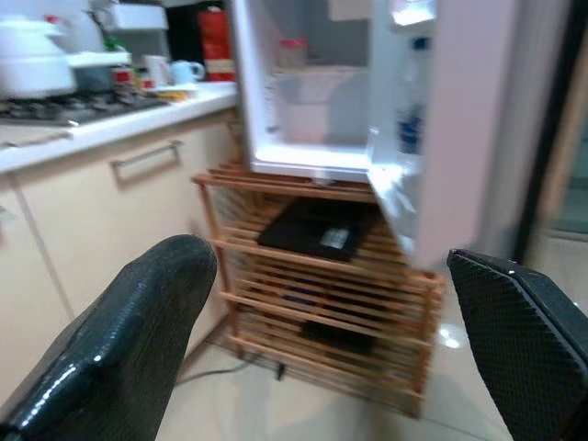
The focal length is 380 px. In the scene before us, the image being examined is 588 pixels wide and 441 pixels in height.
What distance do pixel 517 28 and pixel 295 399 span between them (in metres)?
0.944

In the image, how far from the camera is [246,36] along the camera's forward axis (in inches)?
30.79

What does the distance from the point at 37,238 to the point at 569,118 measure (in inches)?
30.36

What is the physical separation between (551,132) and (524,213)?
0.067 meters

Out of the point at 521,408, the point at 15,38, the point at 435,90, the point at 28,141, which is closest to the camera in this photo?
the point at 521,408

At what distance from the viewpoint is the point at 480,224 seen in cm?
33.5

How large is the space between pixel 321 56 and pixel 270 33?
5.30 inches

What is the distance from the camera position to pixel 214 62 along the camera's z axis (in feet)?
4.032

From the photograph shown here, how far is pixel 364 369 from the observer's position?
3.155 feet

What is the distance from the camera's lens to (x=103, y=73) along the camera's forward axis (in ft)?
3.425

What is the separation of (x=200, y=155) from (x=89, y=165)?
298 millimetres

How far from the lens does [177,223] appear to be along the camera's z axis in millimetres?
938

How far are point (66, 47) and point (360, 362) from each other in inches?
43.91

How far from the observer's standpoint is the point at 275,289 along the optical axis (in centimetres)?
101.0

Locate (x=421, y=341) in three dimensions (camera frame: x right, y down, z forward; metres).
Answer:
(0.270, 0.265, 0.819)

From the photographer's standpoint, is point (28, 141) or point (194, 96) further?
point (194, 96)

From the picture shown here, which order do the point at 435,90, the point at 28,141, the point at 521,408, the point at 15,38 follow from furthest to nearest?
the point at 15,38 > the point at 28,141 > the point at 435,90 > the point at 521,408

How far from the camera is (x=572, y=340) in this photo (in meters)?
0.062

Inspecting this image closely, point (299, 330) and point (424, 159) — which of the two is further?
point (299, 330)

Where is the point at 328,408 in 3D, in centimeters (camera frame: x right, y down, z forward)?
(7.7, 47.5, 94.4)

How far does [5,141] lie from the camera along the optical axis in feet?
2.086

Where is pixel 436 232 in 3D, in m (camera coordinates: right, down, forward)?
(0.131, 0.012, 0.354)

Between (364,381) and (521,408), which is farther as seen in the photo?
(364,381)
